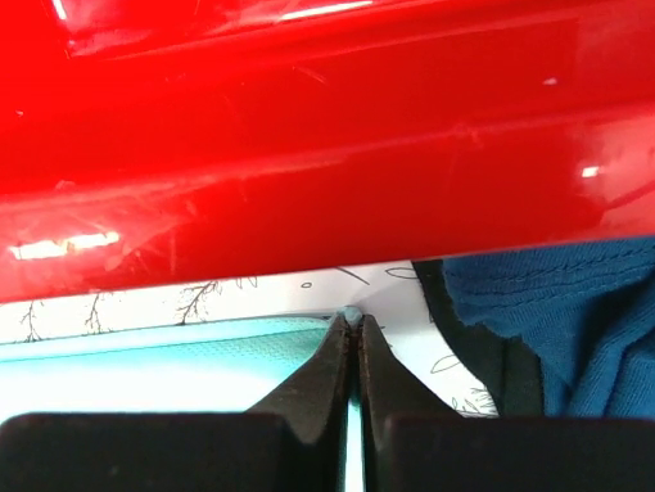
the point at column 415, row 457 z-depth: 0.032 meters
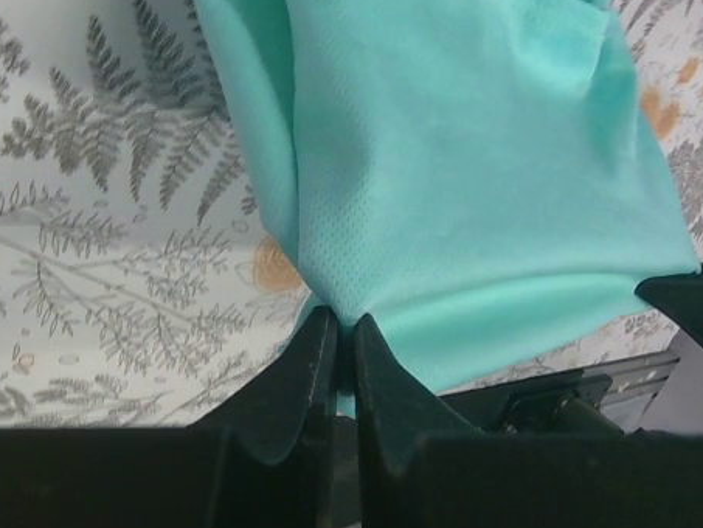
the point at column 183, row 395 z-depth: 0.302 meters
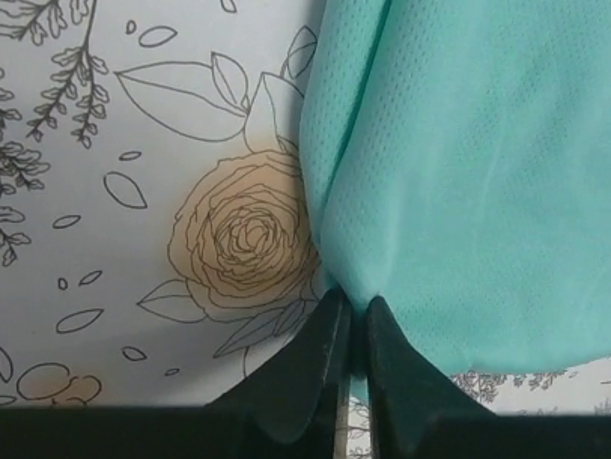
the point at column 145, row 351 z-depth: 0.130 meters
